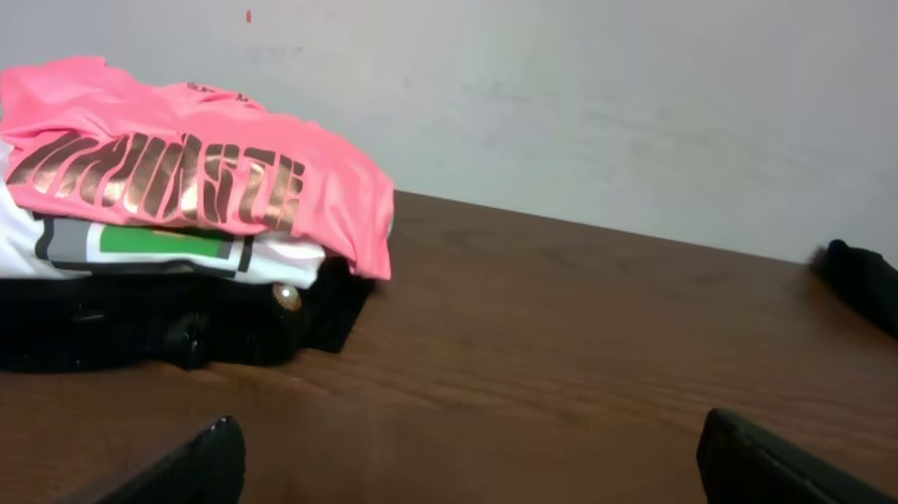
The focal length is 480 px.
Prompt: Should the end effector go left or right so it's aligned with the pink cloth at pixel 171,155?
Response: From what I can see, left.

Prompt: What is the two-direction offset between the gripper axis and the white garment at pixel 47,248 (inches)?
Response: Move 9.1 inches to the left and 1.4 inches down.

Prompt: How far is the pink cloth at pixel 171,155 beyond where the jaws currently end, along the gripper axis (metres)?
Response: The pink cloth at pixel 171,155 is 0.225 metres ahead.

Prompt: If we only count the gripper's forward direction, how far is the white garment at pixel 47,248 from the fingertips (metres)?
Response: 0.170 metres more.

